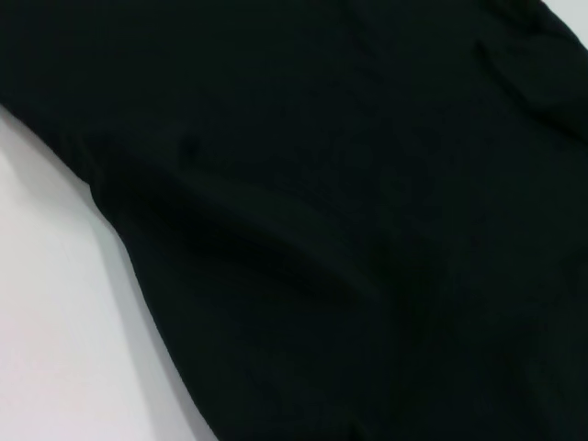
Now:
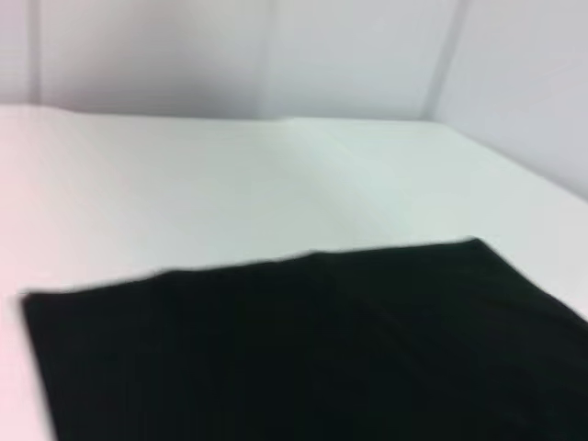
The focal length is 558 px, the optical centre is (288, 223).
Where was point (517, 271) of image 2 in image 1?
out of view
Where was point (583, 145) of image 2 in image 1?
out of view
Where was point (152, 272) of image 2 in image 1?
out of view
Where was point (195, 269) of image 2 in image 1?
out of view
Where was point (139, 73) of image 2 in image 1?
out of view
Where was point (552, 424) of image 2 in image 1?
[465, 33]
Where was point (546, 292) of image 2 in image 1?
out of view
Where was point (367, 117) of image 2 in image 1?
out of view
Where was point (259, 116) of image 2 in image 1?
out of view
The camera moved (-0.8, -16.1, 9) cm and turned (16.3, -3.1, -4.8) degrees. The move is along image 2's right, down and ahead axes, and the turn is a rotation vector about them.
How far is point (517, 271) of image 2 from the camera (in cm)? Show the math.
Same point in image 1: out of view, so can't triangulate
Estimated depth ≈ 63.8 cm
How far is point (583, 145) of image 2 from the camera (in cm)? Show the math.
Same point in image 1: out of view, so can't triangulate
Estimated depth ≈ 93.3 cm
